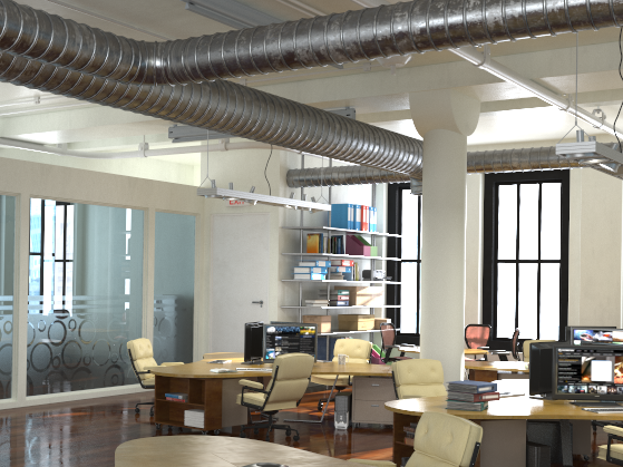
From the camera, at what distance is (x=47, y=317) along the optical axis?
14094 millimetres

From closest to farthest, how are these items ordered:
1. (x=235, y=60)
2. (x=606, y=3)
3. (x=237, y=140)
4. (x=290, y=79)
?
(x=606, y=3) < (x=235, y=60) < (x=290, y=79) < (x=237, y=140)

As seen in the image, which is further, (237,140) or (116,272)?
(237,140)

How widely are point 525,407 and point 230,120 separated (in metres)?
3.83

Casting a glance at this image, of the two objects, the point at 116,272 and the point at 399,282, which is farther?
the point at 399,282

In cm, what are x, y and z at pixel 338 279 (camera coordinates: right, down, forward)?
(44, 80, 1759)

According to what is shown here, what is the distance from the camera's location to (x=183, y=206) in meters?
17.0

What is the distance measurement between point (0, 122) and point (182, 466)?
11.3m

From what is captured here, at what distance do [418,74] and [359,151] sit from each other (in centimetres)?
114

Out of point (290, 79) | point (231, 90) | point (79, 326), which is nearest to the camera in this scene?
point (231, 90)

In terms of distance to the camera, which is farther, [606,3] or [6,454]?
[6,454]

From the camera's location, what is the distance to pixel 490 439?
895cm

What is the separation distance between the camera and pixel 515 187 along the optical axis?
82.7ft

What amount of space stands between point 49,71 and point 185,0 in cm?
159

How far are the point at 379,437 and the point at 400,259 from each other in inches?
305

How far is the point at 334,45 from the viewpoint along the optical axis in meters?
6.98

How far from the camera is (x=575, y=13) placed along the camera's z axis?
6.23 m

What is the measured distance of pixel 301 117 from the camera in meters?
10.8

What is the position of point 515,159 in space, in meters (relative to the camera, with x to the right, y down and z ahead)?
(2.80, -1.02, 14.50)

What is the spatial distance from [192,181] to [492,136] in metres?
7.14

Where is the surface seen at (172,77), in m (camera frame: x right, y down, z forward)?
(-1.09, -1.22, 7.68)

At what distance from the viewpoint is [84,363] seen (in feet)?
48.5

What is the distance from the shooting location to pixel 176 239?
16935 millimetres
